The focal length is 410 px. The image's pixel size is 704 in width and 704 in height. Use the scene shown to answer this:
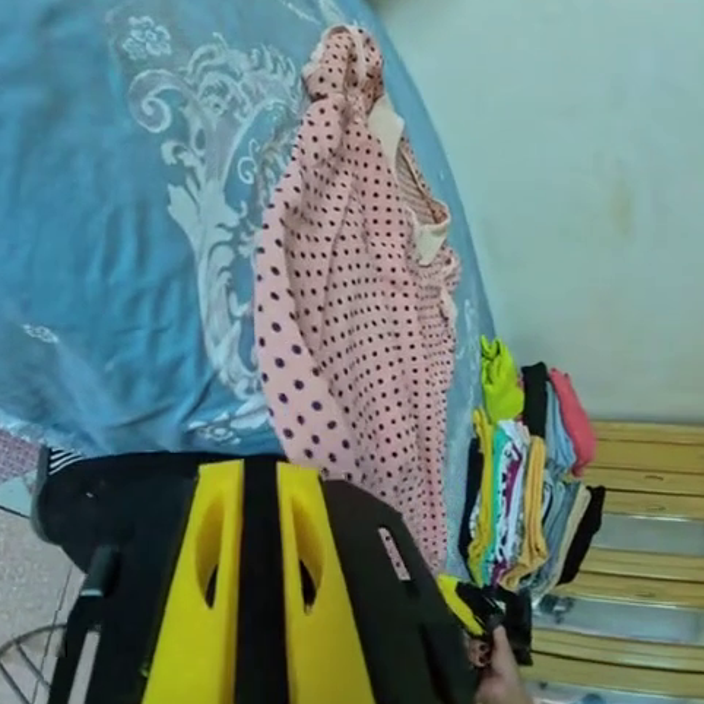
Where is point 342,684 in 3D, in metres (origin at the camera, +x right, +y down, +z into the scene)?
(0.001, 0.054, 0.054)

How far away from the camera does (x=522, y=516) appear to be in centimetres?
89.9

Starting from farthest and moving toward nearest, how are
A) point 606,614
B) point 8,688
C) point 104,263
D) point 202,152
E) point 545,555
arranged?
point 606,614 > point 545,555 > point 8,688 > point 202,152 > point 104,263

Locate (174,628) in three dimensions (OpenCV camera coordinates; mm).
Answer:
(-31, 49, 57)

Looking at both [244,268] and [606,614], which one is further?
[606,614]

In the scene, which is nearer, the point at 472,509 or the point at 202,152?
the point at 202,152

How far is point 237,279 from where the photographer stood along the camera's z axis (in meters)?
0.288

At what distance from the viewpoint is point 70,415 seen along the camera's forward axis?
1.067ft

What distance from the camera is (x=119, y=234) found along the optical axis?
0.202 m

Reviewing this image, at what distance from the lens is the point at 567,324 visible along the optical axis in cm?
149.4

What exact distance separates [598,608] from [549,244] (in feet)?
4.581

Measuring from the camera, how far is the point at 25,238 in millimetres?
163

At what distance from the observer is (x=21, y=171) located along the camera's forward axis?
0.503 feet

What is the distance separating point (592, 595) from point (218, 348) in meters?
1.843

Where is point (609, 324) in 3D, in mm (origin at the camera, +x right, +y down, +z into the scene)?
(954, -158, 1428)

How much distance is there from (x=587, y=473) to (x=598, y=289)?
33.34 inches

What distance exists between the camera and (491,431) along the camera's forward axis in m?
1.068

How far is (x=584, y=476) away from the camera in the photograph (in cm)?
167.8

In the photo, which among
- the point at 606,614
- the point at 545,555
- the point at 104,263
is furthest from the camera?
the point at 606,614

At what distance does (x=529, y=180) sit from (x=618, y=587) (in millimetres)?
1529

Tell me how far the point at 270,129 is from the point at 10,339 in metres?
0.285

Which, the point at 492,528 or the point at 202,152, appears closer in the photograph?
the point at 202,152

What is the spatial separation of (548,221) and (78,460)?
1.323 m
